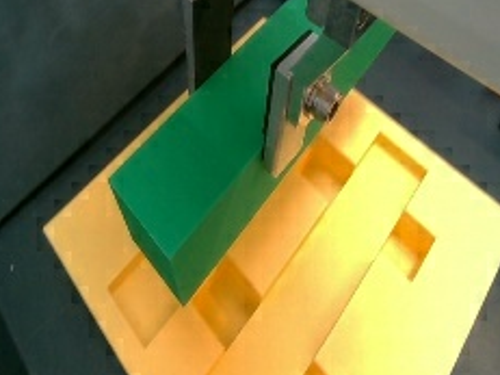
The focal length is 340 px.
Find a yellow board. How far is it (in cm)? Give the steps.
Pixel: (336, 326)
Edges: (70, 275), (494, 275)
Apparent span = 494 - 70 = 424 px
Actual span ≈ 26.8 cm
Distance = focal length × actual span / apparent span = 340 × 26.8 / 424 = 21.5 cm
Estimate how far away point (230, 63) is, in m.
0.153
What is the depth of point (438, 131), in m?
0.323
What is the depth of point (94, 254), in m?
0.224
